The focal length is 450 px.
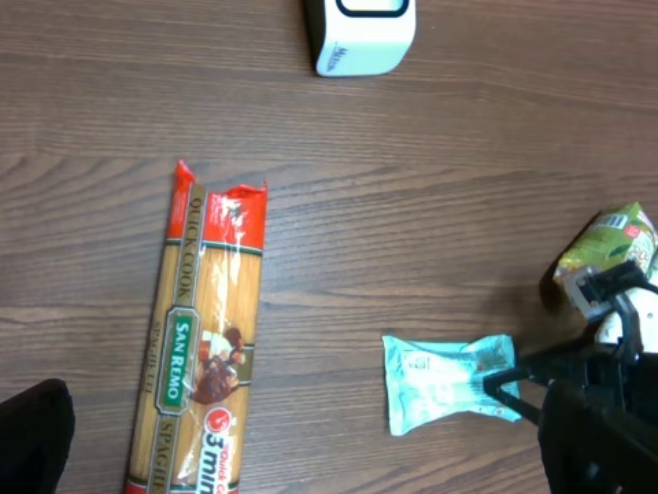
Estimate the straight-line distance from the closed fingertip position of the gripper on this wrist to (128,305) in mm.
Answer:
304

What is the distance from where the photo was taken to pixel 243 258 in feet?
1.184

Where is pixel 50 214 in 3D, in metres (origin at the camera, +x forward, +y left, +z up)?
(0.346, 0.227, 0.026)

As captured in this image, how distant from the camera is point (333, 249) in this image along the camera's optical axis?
419 millimetres

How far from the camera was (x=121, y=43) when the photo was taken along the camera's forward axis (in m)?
0.386

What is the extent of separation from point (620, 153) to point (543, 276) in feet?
0.654

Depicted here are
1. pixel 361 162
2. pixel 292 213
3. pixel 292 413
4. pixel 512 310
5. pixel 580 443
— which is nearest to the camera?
pixel 580 443

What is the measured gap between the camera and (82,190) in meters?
0.357

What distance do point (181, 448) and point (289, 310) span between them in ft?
0.460

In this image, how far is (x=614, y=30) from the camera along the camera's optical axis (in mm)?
588

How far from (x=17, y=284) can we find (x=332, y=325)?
0.859 feet

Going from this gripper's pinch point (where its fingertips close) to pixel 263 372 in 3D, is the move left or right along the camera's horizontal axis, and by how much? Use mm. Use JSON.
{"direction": "left", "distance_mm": 49}

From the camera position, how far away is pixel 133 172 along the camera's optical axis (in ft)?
1.220

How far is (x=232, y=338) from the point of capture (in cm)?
34.3

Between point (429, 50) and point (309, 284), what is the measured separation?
29.2cm

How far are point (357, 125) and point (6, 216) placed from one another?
32.1 cm

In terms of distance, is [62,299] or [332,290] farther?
[332,290]

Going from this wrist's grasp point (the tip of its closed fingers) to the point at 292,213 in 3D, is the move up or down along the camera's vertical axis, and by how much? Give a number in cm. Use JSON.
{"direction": "up", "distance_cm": 6.5}

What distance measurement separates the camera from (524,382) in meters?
0.446

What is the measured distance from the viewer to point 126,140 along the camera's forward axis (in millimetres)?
374

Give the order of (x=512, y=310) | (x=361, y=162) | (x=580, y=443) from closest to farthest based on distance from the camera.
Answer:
(x=580, y=443), (x=361, y=162), (x=512, y=310)

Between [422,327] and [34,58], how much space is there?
0.422 m

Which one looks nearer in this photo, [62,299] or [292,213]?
[62,299]

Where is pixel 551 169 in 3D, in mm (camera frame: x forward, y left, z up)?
(518, -250, 88)

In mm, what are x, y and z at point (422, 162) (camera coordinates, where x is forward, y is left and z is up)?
(465, -95, 87)

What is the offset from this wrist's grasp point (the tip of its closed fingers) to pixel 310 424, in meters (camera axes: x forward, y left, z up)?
(0.292, 0.009, -0.121)

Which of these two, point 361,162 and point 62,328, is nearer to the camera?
point 62,328
